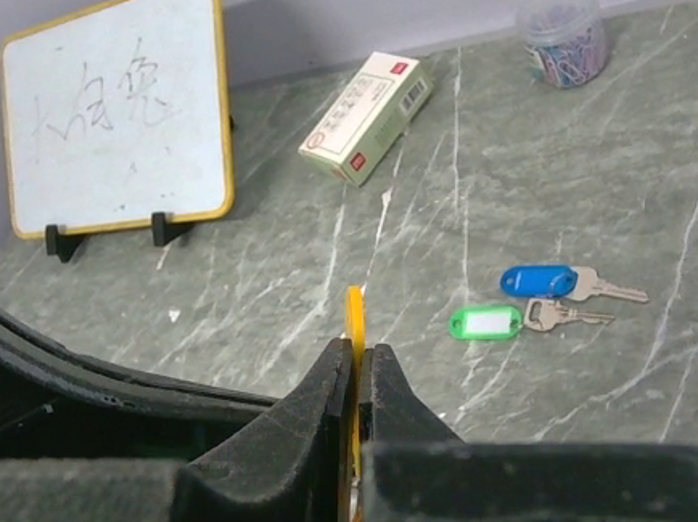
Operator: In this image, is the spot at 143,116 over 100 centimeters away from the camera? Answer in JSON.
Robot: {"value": false}
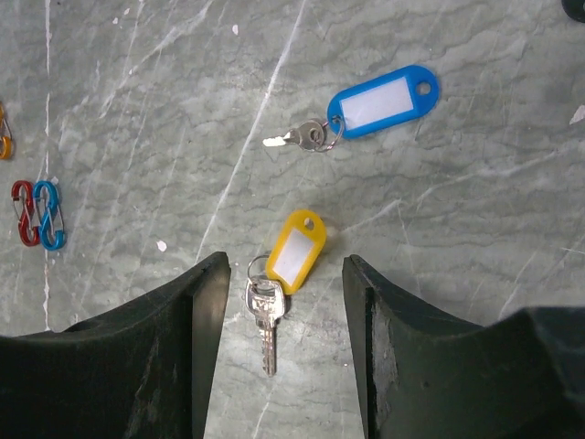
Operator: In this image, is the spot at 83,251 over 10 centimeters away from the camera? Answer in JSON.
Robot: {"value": true}
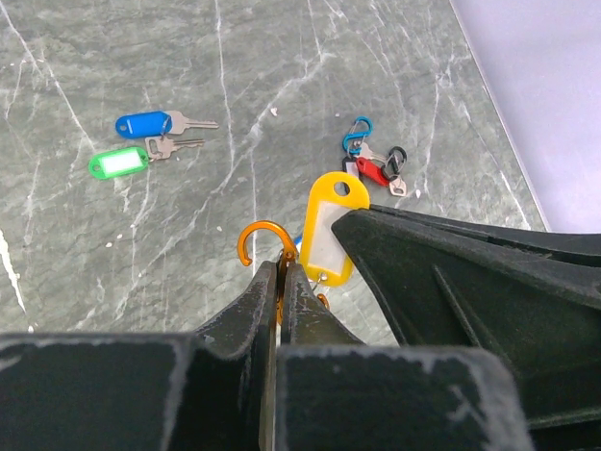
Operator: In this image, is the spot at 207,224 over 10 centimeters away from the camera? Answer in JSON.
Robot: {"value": true}
